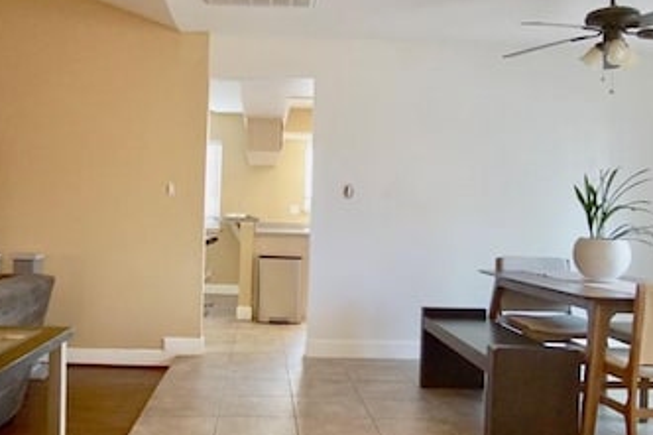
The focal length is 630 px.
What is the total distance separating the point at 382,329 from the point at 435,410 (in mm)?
1388

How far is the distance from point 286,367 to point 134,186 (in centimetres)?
178

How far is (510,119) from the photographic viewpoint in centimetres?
514

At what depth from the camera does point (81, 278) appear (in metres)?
4.72

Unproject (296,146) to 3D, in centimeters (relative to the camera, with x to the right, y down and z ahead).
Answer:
(-42, -96, 851)

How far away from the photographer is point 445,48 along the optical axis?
16.6 ft

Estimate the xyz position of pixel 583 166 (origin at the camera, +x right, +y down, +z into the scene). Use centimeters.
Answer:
(208, -42, 520)

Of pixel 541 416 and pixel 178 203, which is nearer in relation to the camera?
pixel 541 416

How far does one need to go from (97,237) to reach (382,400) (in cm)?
246

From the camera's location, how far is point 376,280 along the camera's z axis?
5045 mm

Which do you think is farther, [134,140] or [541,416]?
[134,140]

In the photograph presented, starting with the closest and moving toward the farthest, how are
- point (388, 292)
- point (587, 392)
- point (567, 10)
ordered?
point (587, 392)
point (567, 10)
point (388, 292)

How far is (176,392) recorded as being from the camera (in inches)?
151

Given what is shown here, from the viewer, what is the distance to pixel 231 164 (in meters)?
8.50

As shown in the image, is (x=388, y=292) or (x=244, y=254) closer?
(x=388, y=292)

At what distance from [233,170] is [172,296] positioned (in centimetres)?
391

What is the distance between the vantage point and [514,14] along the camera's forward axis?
14.3 ft

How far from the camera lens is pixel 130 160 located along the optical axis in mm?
4759

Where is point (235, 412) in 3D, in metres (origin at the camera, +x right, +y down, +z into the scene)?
(-0.51, 1.08, 3.51)

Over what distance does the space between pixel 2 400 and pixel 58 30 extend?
2862 millimetres

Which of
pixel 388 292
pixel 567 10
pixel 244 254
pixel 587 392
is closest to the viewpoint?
pixel 587 392

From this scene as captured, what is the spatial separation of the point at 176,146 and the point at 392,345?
7.53ft

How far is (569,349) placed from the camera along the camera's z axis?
2.98 meters
